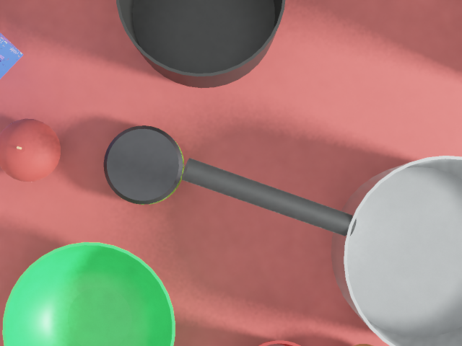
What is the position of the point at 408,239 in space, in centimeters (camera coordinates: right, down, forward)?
(19.6, 7.4, 84.9)

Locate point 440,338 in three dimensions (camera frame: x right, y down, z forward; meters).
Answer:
(0.227, 0.179, 0.832)

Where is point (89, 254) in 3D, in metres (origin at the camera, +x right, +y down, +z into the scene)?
(-0.151, 0.087, 0.819)

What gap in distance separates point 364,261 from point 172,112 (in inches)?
10.61

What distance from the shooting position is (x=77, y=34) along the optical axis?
33.88 inches

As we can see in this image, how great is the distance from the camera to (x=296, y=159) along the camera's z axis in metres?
0.86

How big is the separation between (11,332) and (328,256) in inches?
13.66

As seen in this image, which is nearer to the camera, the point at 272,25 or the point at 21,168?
the point at 21,168

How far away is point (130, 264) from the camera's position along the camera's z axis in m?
0.82

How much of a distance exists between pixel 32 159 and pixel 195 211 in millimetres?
185

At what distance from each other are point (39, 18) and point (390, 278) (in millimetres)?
487

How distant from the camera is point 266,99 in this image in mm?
859

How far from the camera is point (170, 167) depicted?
32.29 inches

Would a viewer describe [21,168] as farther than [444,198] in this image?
No

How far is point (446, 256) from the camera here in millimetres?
849

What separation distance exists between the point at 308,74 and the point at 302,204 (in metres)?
0.19

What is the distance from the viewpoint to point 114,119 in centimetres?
85.7

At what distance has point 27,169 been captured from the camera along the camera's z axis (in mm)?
799

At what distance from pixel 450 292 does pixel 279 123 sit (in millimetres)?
265

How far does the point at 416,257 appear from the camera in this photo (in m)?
0.85
